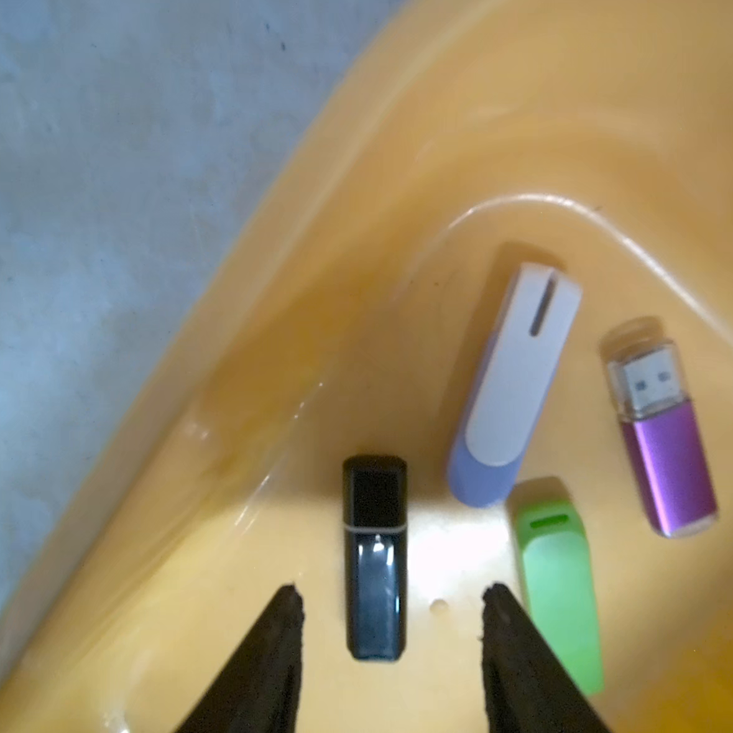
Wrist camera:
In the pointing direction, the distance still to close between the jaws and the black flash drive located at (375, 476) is 2 cm.
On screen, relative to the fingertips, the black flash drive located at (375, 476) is higher.
